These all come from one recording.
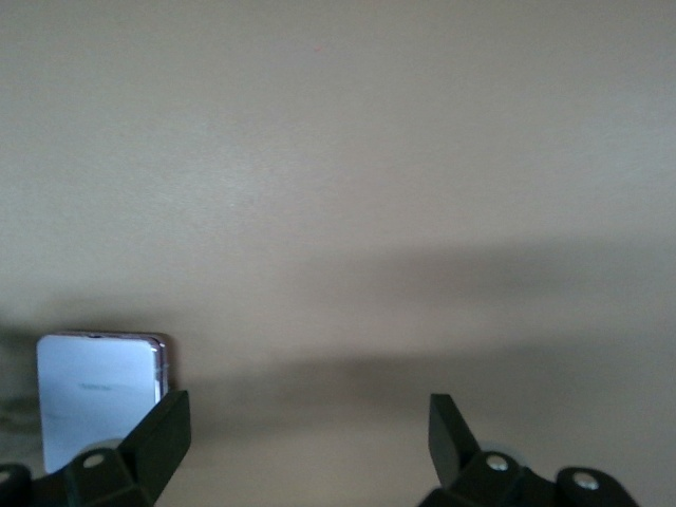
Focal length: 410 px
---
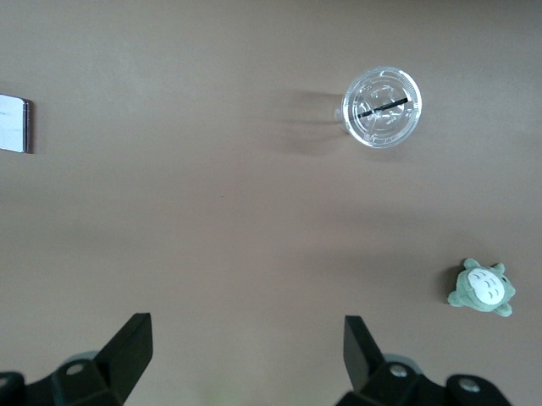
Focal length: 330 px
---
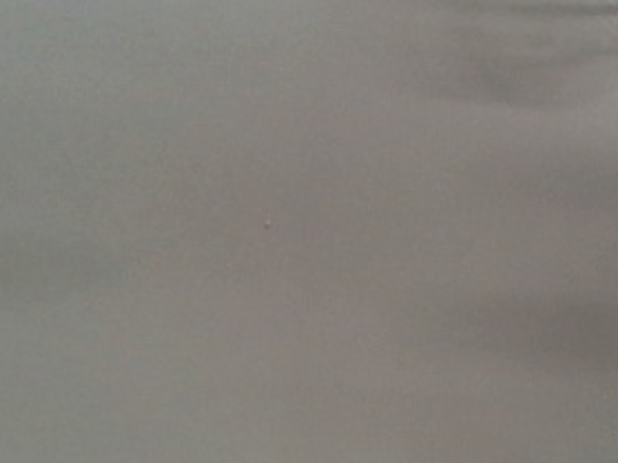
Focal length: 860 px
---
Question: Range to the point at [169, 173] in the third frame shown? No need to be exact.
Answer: 505 mm

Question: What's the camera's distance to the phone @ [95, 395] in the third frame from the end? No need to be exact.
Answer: 240 mm

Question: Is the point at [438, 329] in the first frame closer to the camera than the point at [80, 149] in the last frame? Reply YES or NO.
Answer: YES

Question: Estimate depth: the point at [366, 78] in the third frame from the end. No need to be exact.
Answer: 233 mm

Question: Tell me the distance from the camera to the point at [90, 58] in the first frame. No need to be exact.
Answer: 243 mm

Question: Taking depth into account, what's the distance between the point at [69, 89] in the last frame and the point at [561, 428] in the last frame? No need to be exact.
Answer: 357 mm

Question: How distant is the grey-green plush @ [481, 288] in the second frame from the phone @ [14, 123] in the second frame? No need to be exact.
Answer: 810 mm

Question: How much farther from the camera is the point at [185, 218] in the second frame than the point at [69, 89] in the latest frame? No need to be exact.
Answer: 75 mm

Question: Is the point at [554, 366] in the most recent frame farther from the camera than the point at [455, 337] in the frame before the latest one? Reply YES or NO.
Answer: NO

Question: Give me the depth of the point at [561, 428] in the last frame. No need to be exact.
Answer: 526 mm

